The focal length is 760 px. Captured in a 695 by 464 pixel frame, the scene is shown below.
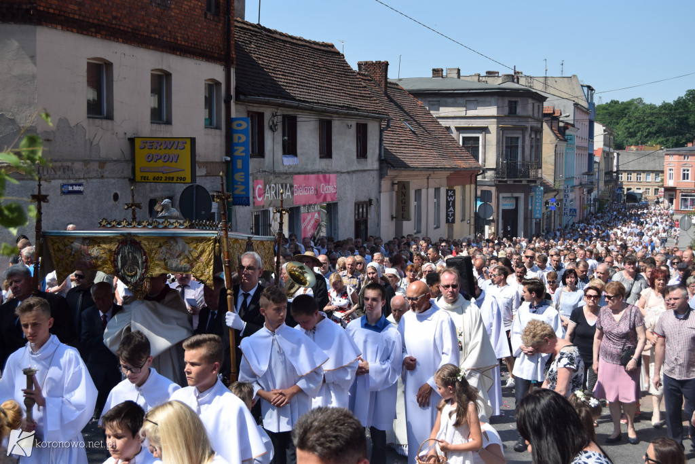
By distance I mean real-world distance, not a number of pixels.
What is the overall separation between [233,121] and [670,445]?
15.3m

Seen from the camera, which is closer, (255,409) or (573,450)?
(573,450)

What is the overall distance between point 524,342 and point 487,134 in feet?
141

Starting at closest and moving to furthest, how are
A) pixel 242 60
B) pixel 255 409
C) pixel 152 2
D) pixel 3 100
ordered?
pixel 255 409
pixel 3 100
pixel 152 2
pixel 242 60

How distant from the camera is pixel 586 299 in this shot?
9320mm

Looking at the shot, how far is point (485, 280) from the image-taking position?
13.2m

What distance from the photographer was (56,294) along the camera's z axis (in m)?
7.35

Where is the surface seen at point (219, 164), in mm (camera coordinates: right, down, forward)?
(-3119, -1638, 18531)

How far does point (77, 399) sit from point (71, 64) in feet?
32.3

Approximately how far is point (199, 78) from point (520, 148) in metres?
35.3

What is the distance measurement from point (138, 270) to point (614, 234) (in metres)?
44.3

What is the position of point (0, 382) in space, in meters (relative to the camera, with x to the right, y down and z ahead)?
(-2.61, 1.13, 5.71)

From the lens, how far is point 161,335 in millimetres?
6844

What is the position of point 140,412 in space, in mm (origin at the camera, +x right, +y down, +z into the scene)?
(-1206, 1046, 4422)

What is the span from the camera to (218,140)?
18359mm

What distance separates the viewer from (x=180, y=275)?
8578 millimetres

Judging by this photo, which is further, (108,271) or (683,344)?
(683,344)

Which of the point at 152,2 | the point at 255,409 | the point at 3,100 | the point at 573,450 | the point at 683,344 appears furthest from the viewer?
the point at 152,2

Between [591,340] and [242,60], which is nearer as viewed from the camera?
[591,340]

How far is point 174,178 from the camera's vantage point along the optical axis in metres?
15.2

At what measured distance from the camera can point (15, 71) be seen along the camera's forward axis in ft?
42.5

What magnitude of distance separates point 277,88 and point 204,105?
12.1ft

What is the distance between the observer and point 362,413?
286 inches
